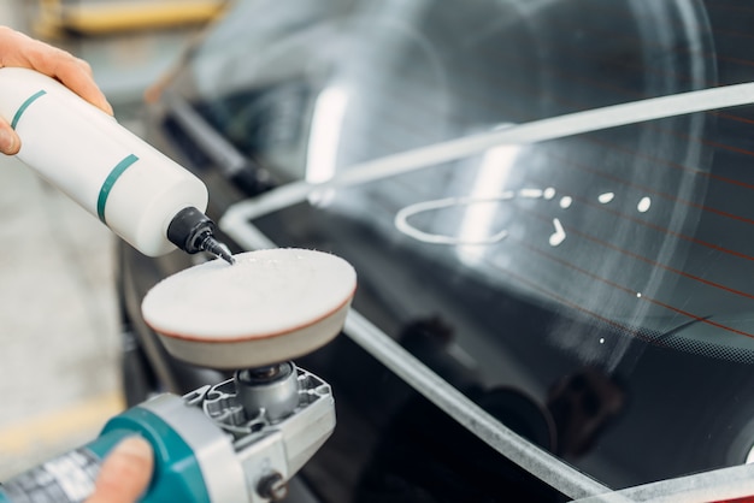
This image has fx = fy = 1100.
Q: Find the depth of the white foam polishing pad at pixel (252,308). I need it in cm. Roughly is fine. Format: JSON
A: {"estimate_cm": 71}
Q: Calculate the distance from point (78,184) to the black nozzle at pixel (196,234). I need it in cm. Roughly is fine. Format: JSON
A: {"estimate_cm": 13}
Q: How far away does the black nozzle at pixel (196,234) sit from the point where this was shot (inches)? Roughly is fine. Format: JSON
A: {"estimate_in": 31}
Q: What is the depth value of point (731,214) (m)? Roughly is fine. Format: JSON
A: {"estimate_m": 0.88}
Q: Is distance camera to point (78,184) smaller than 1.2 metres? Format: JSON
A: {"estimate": true}
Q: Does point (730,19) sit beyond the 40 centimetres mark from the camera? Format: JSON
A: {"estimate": true}
